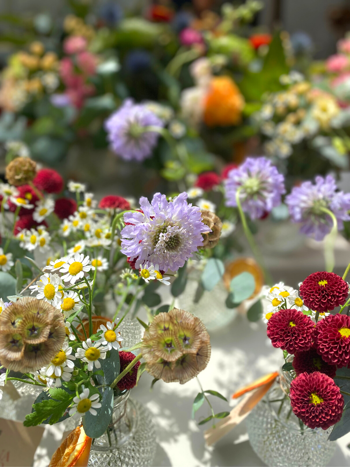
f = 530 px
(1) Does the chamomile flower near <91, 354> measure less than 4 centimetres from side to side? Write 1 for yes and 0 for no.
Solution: 1
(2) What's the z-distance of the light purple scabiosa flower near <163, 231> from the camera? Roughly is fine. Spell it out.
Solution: Thirty-six centimetres
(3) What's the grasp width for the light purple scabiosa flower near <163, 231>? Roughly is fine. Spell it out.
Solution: Six centimetres
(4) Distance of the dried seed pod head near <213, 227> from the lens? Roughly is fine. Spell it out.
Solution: Forty centimetres
